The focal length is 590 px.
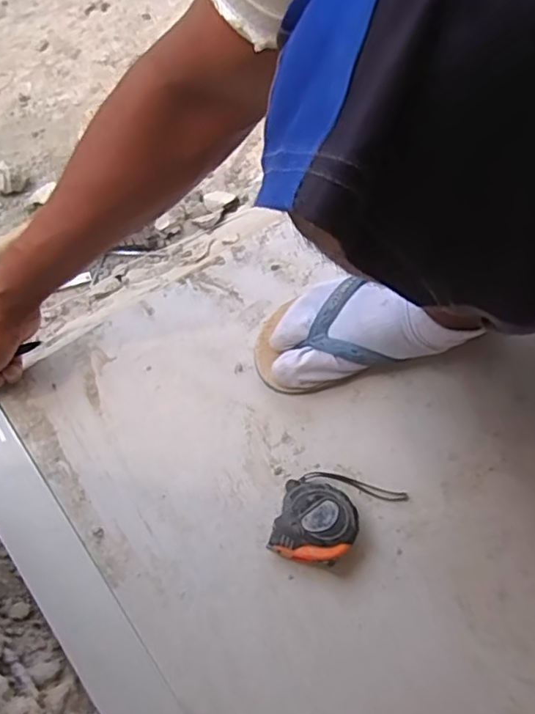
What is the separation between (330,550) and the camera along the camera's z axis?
50.7cm

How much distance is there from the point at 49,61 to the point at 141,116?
21.82 inches

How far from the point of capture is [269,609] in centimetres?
51.4

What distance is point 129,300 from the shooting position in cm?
61.9

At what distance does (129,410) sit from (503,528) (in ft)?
1.22

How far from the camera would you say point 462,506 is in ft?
1.88

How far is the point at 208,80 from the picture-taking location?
36.8 cm

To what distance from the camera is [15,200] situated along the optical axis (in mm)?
703

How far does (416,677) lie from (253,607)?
5.91 inches

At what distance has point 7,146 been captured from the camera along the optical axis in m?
0.75

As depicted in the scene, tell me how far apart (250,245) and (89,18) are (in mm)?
510

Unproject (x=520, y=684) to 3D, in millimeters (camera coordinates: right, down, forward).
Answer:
(215, 285, 522)

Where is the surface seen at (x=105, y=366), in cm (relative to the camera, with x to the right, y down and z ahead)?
(-16.7, 1.1, 57.6)

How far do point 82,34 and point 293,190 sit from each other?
833 millimetres

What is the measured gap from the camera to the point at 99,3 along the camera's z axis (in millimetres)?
902

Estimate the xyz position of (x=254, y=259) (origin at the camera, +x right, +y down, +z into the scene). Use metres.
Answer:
(-0.019, -0.103, 0.643)

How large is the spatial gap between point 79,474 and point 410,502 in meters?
0.31

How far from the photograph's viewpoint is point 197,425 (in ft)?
1.86
